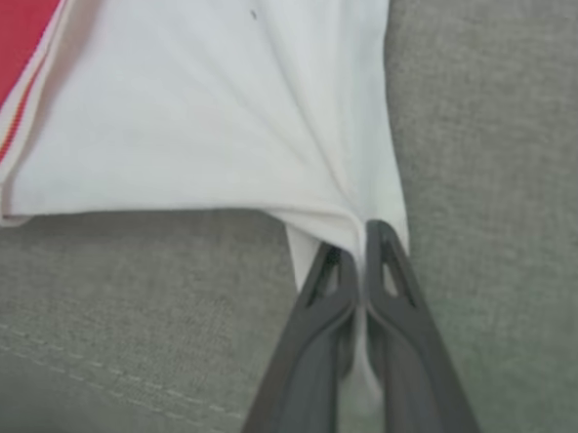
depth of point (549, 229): 13.0 cm.
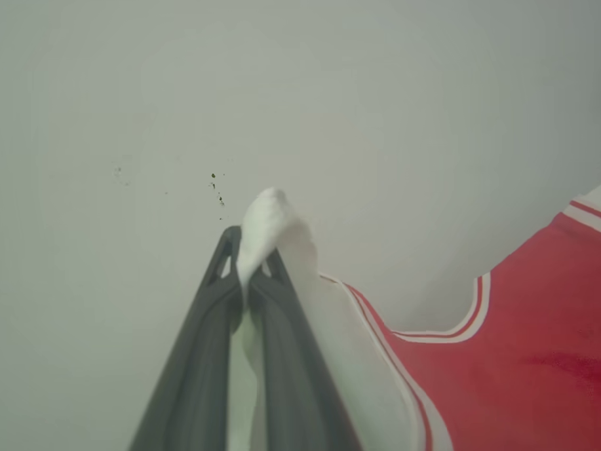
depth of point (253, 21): 35.8 cm.
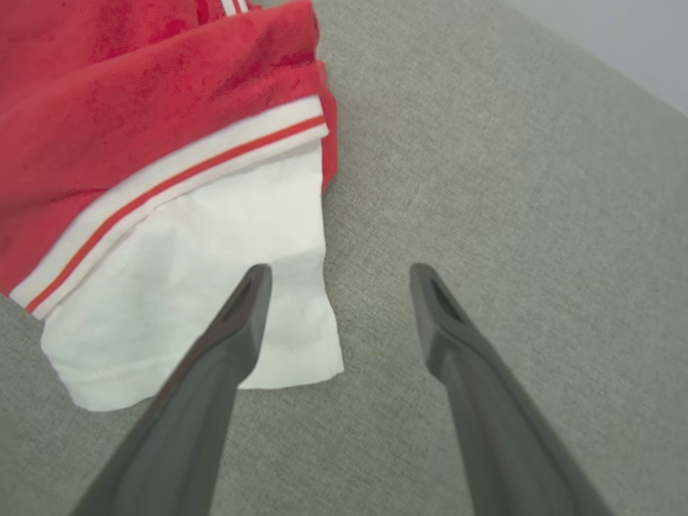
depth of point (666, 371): 20.6 cm.
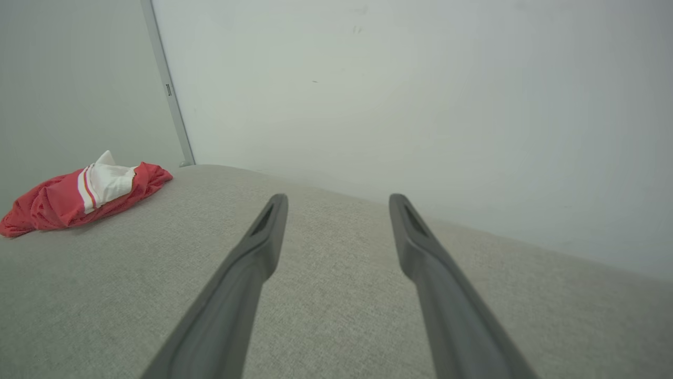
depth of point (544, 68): 35.5 cm.
